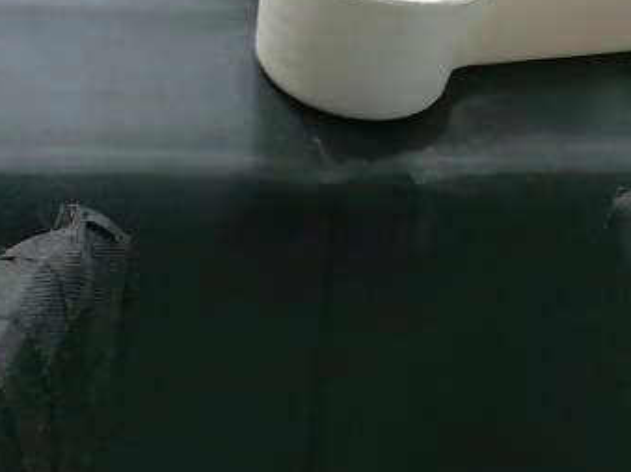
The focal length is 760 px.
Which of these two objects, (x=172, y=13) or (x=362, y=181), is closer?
(x=362, y=181)

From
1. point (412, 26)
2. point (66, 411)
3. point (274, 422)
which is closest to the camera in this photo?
point (66, 411)

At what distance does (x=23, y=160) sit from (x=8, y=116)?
1.8cm

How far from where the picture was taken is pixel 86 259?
0.089 m

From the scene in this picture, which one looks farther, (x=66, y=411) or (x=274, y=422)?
(x=274, y=422)

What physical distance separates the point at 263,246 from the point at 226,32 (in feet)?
0.237

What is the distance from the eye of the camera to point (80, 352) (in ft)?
0.283

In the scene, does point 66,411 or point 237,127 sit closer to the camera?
point 66,411

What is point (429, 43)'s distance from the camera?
0.584 ft

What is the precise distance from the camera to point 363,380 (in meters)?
0.213

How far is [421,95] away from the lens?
19.0cm

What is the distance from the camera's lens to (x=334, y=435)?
22.6 centimetres

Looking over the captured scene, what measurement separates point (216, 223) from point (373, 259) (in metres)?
0.040

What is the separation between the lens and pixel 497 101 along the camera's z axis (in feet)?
0.675

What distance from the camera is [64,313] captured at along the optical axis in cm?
8.1

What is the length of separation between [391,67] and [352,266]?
0.161 ft

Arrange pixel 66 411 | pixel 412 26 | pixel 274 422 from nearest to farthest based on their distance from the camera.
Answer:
pixel 66 411, pixel 412 26, pixel 274 422

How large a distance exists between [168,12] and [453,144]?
9.5 cm

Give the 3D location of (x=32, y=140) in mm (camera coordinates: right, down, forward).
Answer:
(-64, -22, 170)

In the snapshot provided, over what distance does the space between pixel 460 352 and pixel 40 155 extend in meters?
0.120

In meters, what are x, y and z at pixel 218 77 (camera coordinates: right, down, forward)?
(-0.026, -0.042, 0.199)

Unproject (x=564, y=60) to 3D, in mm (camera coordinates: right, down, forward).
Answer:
(77, -54, 230)

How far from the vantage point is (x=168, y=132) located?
0.179 metres
